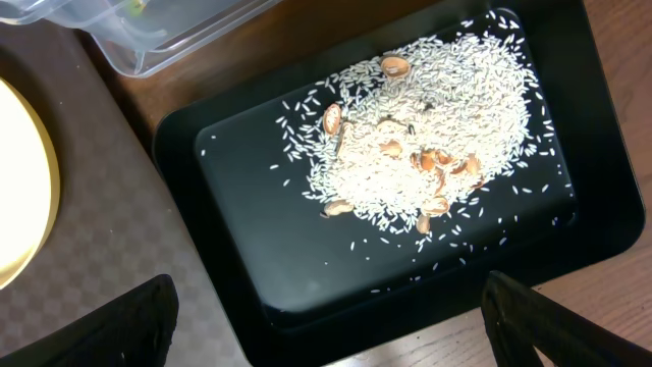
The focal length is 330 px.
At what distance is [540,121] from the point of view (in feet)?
0.770

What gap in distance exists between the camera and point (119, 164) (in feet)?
0.783

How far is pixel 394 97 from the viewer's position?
23.1 centimetres

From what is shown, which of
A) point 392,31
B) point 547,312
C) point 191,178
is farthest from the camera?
point 191,178

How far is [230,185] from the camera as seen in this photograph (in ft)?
0.787

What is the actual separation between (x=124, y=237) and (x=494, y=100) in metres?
0.286

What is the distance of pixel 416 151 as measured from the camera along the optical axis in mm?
233

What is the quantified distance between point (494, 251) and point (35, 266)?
1.134 ft

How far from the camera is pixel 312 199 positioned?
0.241 metres

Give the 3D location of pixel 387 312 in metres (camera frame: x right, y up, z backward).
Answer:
(0.047, -0.094, -0.237)

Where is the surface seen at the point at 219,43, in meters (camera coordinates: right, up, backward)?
(-0.072, 0.097, -0.230)

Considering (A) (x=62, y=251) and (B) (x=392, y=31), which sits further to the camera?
(A) (x=62, y=251)

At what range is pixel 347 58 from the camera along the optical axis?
22.0 cm

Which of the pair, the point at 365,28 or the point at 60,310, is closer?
the point at 365,28

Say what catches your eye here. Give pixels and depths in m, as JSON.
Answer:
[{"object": "black tray", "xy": [266, 266], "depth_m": 0.247}]

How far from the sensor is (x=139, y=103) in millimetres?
235

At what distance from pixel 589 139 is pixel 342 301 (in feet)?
0.669

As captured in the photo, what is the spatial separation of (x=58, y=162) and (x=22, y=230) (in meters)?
0.058
